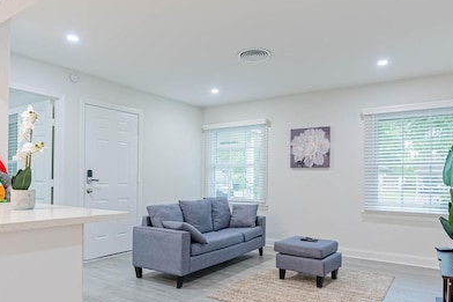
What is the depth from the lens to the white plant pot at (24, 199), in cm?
194.7
